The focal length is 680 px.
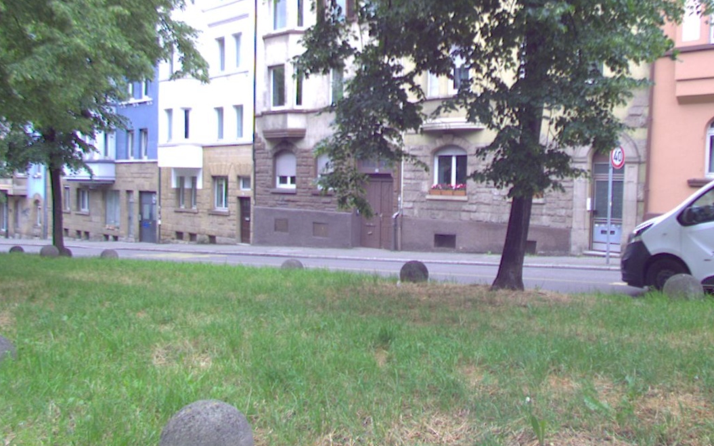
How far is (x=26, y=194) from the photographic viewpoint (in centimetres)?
5077

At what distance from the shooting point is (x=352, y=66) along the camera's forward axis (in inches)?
346

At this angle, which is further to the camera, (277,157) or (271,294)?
(277,157)

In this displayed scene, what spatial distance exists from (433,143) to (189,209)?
16273mm

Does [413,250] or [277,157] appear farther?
[277,157]

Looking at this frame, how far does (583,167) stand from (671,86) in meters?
11.1

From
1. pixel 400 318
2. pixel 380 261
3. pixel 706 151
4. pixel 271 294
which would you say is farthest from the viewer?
pixel 380 261

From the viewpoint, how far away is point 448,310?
7.39 metres

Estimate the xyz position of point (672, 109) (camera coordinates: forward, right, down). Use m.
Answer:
(16.98, 8.19, -2.87)

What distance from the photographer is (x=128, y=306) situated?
29.3ft

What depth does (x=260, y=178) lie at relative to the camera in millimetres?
30135

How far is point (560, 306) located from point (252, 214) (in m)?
24.1

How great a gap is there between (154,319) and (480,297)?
3.91 meters

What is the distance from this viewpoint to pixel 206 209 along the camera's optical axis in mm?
33381

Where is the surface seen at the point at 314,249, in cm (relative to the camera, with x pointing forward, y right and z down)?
(2736, -167, 103)

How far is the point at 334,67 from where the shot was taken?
795 cm

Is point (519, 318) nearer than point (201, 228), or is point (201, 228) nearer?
point (519, 318)

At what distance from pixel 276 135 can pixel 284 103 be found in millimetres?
1346

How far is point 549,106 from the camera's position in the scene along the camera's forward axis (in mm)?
7011

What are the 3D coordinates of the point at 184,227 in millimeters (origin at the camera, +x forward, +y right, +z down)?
(34969, -8693, 191)

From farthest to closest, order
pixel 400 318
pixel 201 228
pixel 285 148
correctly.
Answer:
pixel 201 228 → pixel 285 148 → pixel 400 318

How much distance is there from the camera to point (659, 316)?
22.3 ft

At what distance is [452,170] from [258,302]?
17776 millimetres
